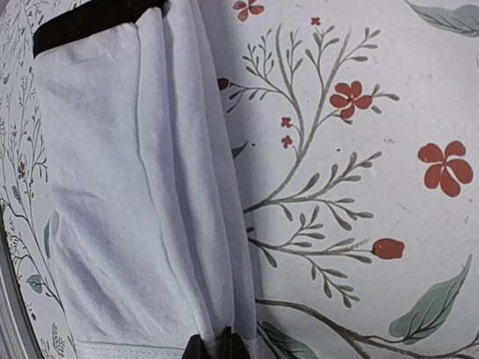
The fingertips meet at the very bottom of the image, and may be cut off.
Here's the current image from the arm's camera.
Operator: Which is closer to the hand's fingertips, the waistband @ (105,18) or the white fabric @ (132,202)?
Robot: white fabric
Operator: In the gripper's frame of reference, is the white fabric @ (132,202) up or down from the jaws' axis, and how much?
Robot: 3.9 cm up
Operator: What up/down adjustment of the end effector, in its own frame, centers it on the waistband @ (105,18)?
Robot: 10.8 cm up
